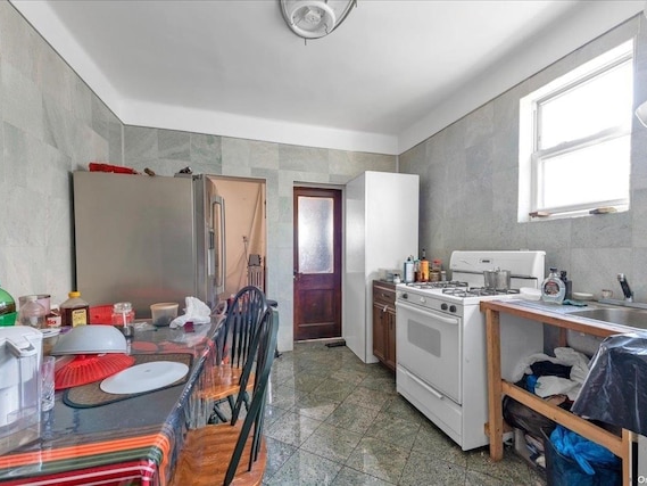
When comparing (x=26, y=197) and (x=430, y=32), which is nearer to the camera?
(x=26, y=197)

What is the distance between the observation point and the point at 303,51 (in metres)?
2.14

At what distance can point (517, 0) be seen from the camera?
63.3 inches

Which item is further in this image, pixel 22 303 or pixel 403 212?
pixel 403 212

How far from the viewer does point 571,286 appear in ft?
5.73

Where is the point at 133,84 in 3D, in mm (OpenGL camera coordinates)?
(-1665, 1395, -2668)

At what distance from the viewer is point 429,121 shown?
10.3 ft

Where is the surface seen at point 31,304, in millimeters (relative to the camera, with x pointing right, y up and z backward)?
(-1260, -265, -1333)

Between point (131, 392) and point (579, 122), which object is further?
point (579, 122)

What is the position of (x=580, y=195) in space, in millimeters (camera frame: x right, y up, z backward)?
(1703, 317, -1850)

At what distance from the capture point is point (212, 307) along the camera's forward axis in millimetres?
2275

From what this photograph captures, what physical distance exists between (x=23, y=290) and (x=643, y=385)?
2523 mm

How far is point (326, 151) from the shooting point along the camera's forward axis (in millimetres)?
3564

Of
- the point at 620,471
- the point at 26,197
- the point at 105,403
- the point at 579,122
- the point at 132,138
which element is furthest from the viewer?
the point at 132,138

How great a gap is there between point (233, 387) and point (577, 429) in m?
1.62

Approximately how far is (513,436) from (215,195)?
8.68 ft

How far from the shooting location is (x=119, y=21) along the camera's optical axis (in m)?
1.89

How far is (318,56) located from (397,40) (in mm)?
577

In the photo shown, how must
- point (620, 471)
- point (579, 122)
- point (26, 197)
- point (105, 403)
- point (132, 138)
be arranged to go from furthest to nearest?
point (132, 138), point (579, 122), point (26, 197), point (620, 471), point (105, 403)

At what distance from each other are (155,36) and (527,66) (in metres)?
2.59

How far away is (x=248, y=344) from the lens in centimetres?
163

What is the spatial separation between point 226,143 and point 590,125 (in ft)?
10.3

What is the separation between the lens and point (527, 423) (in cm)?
156
